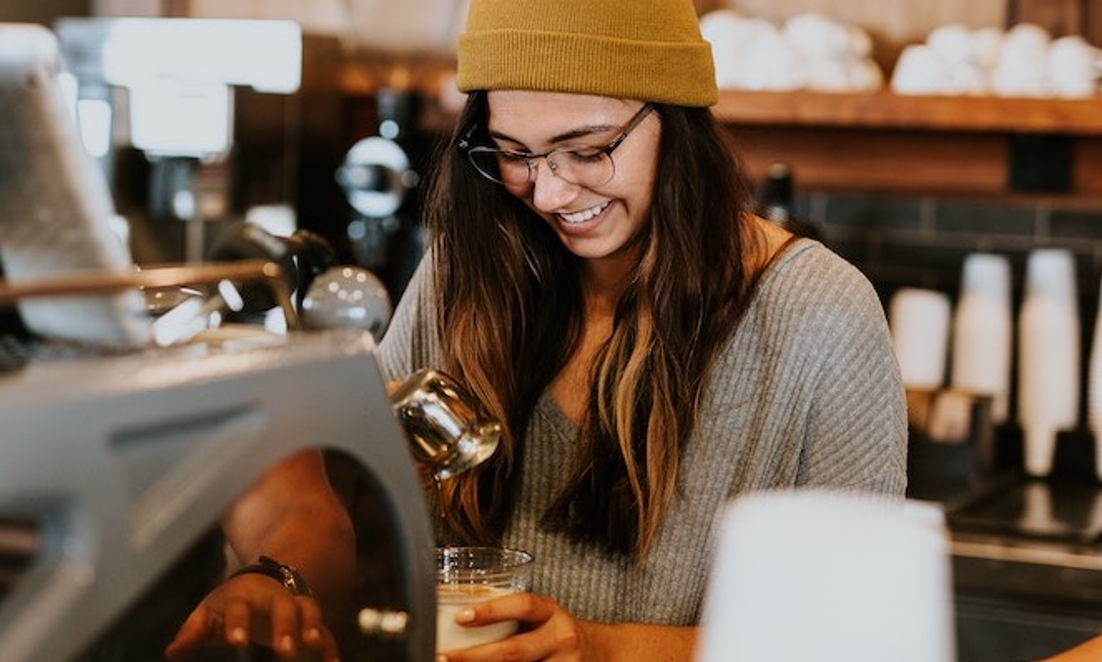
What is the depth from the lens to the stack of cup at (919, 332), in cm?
326.2
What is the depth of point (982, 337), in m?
3.26
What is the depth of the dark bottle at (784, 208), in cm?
330.7
